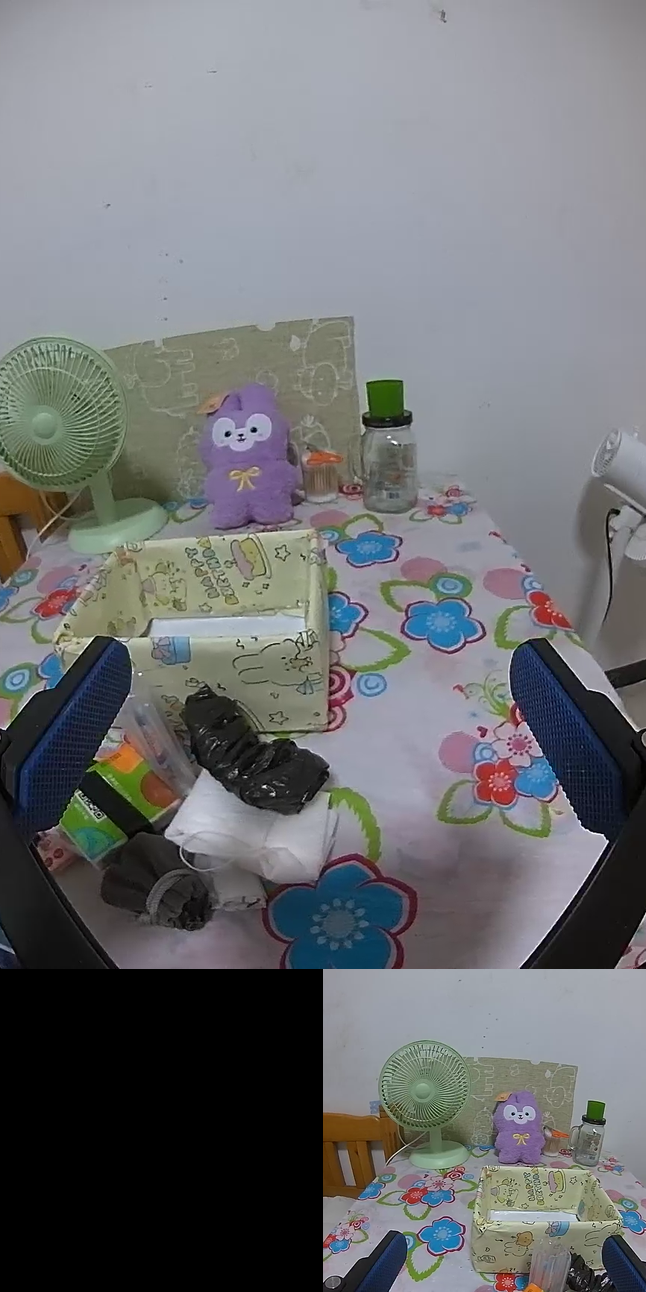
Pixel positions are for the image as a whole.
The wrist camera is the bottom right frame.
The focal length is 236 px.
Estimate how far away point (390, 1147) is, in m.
0.716
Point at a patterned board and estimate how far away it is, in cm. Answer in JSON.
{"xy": [528, 1082], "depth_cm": 69.7}
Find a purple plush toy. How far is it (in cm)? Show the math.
Position in the image: (519, 1132)
Endpoints: (495, 1130), (542, 1126)
Size in pixels = √((542 − 495)² + (1130 − 1126)²) = 47 px
Physical size ≈ 13.5 cm
Distance from the camera = focal length × physical size ÷ size in pixels = 236 × 13.5 ÷ 47 = 67.8 cm
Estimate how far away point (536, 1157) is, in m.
0.652
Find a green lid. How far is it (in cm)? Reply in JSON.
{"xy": [596, 1110], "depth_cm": 60.1}
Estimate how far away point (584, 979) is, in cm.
54.1
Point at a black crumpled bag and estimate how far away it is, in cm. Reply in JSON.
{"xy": [593, 1282], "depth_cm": 23.6}
